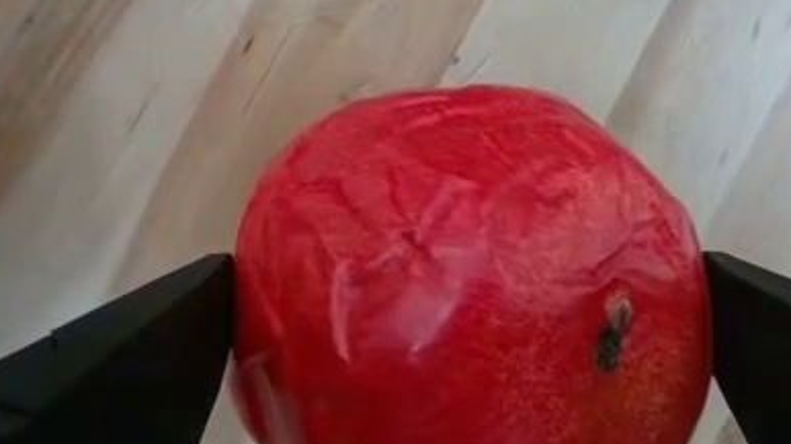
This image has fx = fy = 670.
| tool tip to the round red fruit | 3 centimeters. |
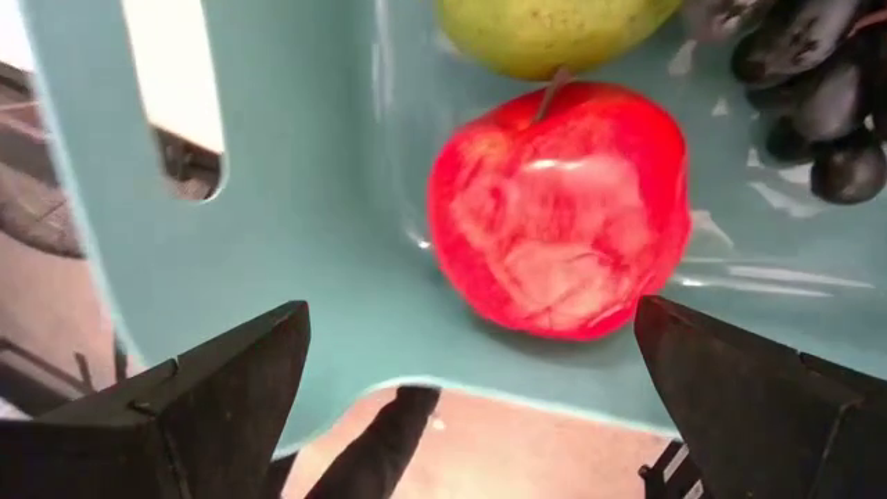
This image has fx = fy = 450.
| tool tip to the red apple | 4 centimeters. |
